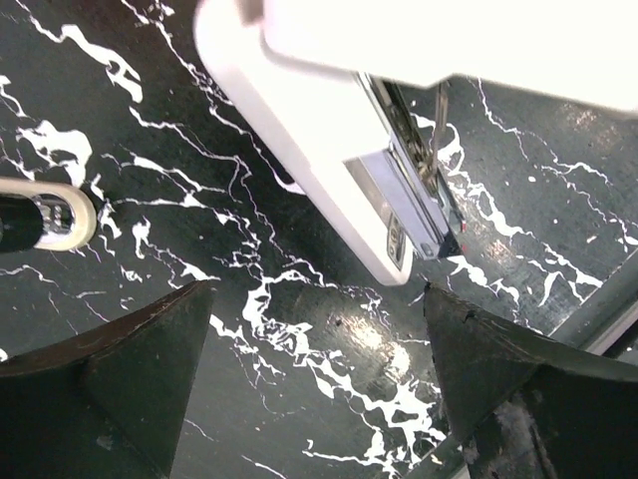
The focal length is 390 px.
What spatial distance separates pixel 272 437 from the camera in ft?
0.809

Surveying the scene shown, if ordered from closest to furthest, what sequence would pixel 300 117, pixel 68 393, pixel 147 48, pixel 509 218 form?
pixel 68 393 < pixel 300 117 < pixel 147 48 < pixel 509 218

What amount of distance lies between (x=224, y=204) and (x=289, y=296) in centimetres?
6.6

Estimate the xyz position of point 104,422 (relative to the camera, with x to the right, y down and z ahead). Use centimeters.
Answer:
(-4.3, 3.5, 7.6)

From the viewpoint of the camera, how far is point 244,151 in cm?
21.8

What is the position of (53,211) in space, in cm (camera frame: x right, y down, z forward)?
(-14.0, -1.7, 20.1)

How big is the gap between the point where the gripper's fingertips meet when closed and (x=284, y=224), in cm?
8.4

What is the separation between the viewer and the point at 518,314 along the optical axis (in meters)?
0.241

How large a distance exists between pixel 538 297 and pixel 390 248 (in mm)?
165

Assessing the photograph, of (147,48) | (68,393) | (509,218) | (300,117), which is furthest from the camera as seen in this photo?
(509,218)

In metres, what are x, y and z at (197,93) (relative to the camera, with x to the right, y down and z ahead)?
(-0.067, -0.082, 0.212)

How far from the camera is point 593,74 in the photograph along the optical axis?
6.4 cm

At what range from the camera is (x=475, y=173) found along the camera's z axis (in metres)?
0.226

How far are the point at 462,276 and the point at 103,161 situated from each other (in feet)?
0.718

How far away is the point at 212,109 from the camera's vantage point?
214mm

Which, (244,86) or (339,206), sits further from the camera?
(339,206)

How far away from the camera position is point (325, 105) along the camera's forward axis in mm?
86

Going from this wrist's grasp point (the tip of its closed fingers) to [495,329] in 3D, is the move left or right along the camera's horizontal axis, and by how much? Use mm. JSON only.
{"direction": "right", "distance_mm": 46}

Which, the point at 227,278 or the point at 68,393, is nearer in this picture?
the point at 68,393

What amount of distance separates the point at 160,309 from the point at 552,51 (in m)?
0.109

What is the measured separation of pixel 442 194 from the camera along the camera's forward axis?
12.0cm

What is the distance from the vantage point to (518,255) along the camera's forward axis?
0.235 m

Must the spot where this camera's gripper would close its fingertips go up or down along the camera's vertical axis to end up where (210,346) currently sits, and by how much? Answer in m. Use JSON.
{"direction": "down", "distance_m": 0.044}

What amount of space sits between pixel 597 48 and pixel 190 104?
196 mm

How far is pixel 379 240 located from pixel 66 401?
86 millimetres

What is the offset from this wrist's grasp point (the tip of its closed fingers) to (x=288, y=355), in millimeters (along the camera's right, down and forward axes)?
(-18, 50, 89)

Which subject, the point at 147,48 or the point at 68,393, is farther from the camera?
the point at 147,48
